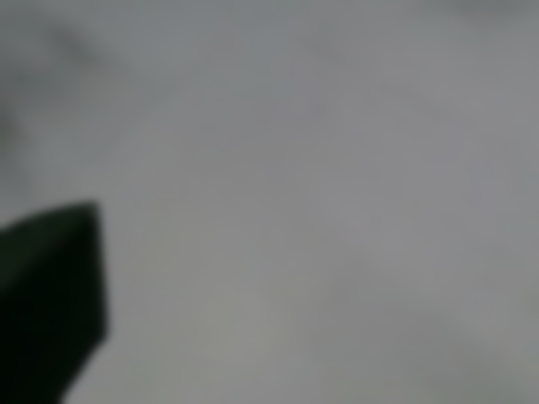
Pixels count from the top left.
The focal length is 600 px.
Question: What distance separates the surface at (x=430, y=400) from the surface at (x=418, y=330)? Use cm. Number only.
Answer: 2.5

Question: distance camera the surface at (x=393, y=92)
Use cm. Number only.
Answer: 28.8

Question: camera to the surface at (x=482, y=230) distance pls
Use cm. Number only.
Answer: 23.0

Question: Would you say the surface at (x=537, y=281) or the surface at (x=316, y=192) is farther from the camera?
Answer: surface at (x=316, y=192)

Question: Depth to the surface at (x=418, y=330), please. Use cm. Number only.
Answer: 21.8

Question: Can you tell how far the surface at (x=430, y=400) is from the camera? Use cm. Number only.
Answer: 20.3

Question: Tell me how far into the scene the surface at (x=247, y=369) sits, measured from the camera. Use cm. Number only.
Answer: 23.7

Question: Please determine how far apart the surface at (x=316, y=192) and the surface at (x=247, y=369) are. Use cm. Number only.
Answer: 8.3

